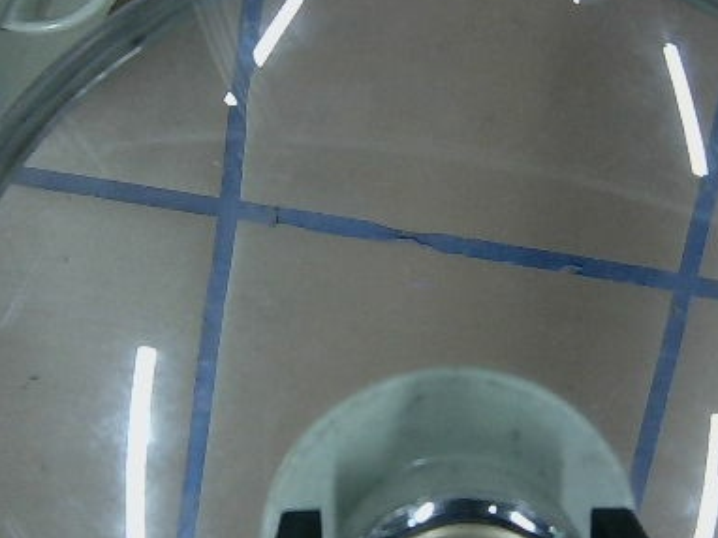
As far as I can tell, the spot at pixel [425, 14] is 15.7 inches from the camera.
The spot at pixel [658, 326] sits 17.6 inches from the camera.
Measured from the camera, the spot at pixel [688, 371] is 17.6 inches away.
The distance from the camera to the spot at pixel [132, 527] is 17.3 inches.
